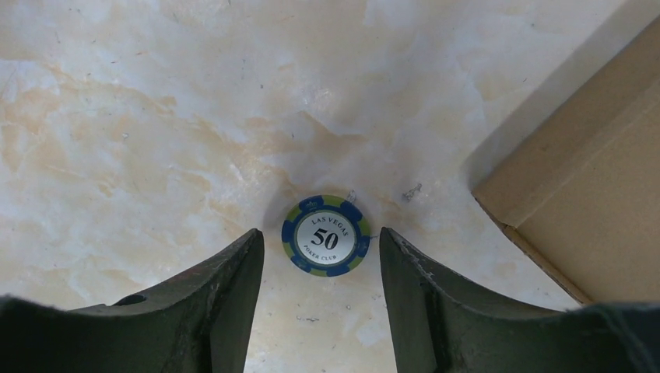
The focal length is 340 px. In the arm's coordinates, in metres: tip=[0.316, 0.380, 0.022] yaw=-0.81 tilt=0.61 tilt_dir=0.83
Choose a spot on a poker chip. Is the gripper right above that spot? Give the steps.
Poker chip: pixel (326, 238)
Going straight down, the gripper lands at: (321, 231)
Gap right in the picture ≈ 0.002 m
Gap up in the picture ≈ -0.003 m
Picture right, in the arm's axes = (cos(yaw), sin(yaw)) = (cos(-0.81), sin(-0.81)) = (0.689, -0.724)
Picture up, in the arm's axes = (-sin(yaw), cos(yaw)) = (0.724, 0.689)
Move = gap right × picture right + gap up × picture up = 0.002 × (0.689, -0.724) + (-0.003) × (0.724, 0.689) = (-0.001, -0.004) m
New position = tip + move = (0.316, 0.380) + (-0.001, -0.004) = (0.315, 0.376) m
Distance to move = √((-0.001)² + (-0.004)²) = 0.004 m
Lined up (within 0.02 m)? 0.004 < 0.02, so yes
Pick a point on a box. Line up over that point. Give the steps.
Box: pixel (569, 194)
Going straight down, the gripper lands at: (321, 231)
Gap right in the picture ≈ 0.106 m
Gap up in the picture ≈ 0.020 m
Picture right, in the arm's axes = (cos(yaw), sin(yaw)) = (cos(-0.81), sin(-0.81)) = (0.689, -0.724)
Picture up, in the arm's axes = (-sin(yaw), cos(yaw)) = (0.724, 0.689)
Move = gap right × picture right + gap up × picture up = 0.106 × (0.689, -0.724) + 0.020 × (0.724, 0.689) = (0.088, -0.063) m
New position = tip + move = (0.316, 0.380) + (0.088, -0.063) = (0.404, 0.317) m
Distance to move = √(0.088² + (-0.063)²) = 0.108 m
Already lined up (within 0.02 m)? 0.108 ≥ 0.02, so no
